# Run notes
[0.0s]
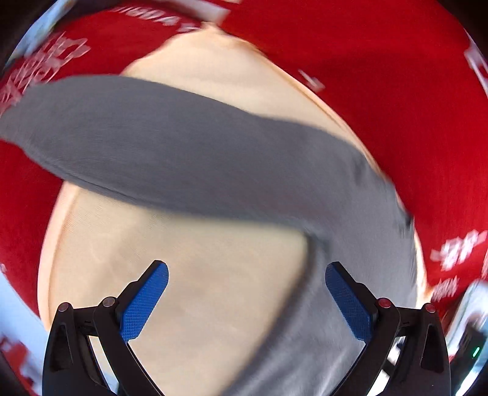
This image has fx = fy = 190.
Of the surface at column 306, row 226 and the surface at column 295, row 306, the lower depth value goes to the surface at column 295, row 306.
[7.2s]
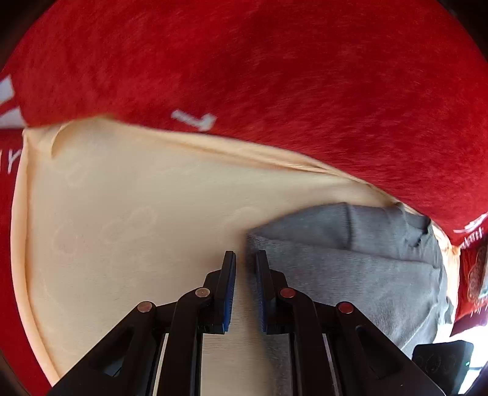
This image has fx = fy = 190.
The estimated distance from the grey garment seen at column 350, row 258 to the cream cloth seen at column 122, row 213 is 0.23 meters.
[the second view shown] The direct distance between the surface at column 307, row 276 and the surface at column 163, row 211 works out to 0.14 meters.
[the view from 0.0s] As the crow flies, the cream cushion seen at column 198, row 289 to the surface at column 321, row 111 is 0.29 meters.
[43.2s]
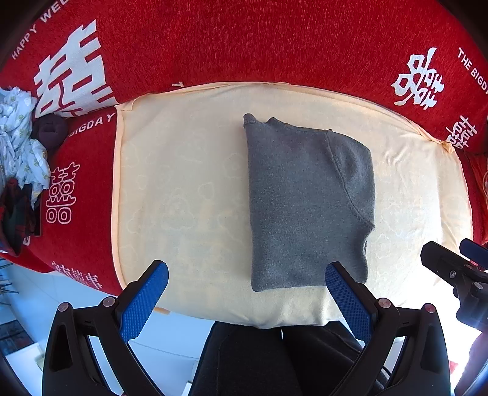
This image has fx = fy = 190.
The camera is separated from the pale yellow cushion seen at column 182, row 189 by 0.32 meters.
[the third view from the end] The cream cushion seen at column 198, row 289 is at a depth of 0.15 meters.
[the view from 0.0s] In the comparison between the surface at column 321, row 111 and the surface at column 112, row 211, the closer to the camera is the surface at column 112, row 211.
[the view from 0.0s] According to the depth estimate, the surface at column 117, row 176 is 0.13 meters from the camera.
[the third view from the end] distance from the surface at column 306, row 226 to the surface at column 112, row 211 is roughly 0.19 meters
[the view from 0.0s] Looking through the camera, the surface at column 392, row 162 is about 0.28 meters away.
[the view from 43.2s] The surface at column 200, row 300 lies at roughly 0.31 meters from the camera.
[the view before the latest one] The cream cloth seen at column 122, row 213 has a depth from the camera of 0.14 meters.
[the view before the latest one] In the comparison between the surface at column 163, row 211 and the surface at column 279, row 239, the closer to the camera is the surface at column 163, row 211.
